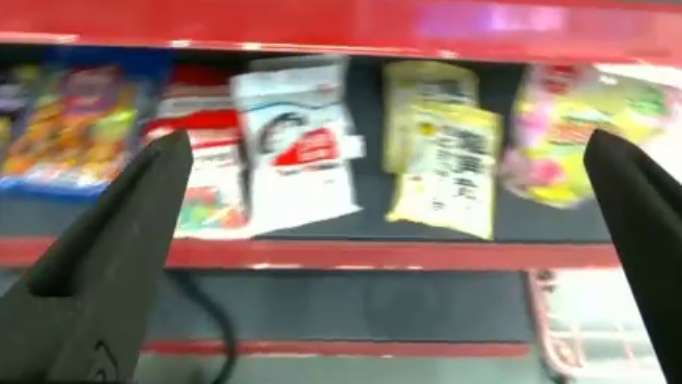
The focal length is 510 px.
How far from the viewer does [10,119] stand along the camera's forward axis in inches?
27.22

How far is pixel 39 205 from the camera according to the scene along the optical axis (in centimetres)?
65.0

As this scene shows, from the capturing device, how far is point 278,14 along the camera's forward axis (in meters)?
0.291

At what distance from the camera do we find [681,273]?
8.9cm

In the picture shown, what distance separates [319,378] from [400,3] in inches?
35.80

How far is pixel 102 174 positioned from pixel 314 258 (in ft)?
0.947

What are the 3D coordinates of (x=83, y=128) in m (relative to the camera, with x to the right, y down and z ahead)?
(-0.337, -0.083, 0.671)

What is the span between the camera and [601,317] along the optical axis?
112.7 cm

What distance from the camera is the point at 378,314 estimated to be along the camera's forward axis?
3.364ft

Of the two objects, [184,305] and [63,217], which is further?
[184,305]

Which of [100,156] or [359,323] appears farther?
[359,323]

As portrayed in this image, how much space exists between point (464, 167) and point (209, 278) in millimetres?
581

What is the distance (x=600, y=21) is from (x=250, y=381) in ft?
3.115

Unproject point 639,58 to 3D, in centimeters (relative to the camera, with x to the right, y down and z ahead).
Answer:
(19.0, -8.5, 31.9)

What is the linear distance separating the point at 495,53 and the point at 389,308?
2.575 ft

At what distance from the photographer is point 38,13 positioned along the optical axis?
28.8 cm

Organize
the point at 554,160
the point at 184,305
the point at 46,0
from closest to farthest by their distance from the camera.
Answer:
the point at 46,0 → the point at 554,160 → the point at 184,305

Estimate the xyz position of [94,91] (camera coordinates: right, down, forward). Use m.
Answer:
(-0.335, -0.137, 0.693)

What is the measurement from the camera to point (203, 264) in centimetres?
67.0

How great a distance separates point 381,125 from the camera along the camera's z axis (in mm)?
731

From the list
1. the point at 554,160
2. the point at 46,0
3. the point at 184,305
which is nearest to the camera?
the point at 46,0

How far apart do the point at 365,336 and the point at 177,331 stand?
1.180 ft

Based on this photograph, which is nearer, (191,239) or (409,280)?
(191,239)
